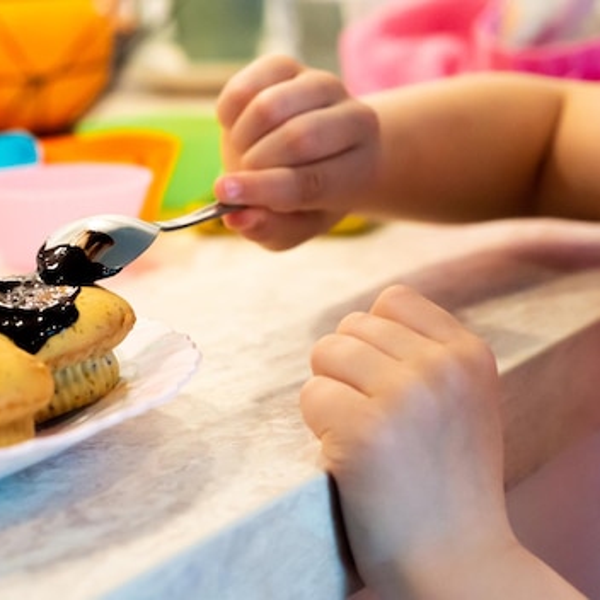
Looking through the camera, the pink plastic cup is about 79.7 cm away.
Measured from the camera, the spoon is 67.3 cm away.
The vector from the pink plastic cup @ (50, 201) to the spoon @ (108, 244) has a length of 12.8 cm.
